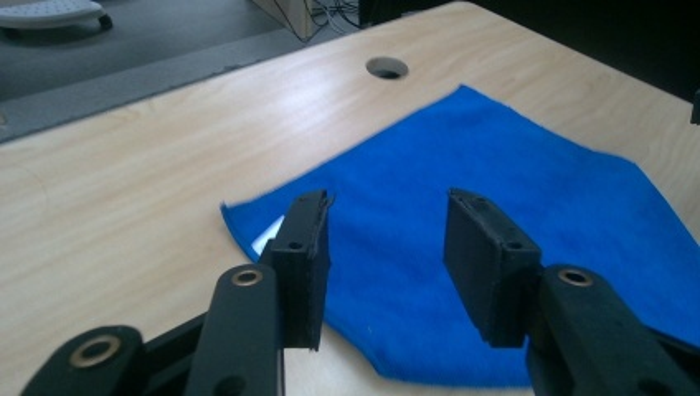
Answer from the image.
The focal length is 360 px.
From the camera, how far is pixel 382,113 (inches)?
That's 13.9 in.
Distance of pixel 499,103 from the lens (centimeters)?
Roughly 37.7 cm.
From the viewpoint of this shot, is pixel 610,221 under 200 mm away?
no
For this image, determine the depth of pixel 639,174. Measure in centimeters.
Depth: 31.2 cm.
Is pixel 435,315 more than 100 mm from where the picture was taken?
yes
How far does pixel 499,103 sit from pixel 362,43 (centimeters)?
Roughly 18.1 cm in a straight line.
